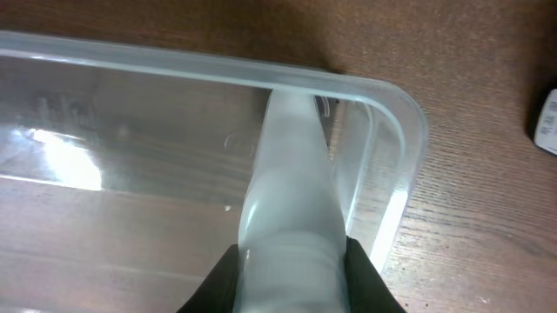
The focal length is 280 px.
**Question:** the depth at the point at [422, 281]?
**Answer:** Around 24.3 centimeters.

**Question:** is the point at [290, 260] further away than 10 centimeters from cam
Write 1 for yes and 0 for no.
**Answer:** 0

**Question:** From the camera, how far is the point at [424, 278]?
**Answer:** It's 24.2 centimeters away.

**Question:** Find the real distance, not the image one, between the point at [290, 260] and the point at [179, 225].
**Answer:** It comes to 18.9 centimeters.

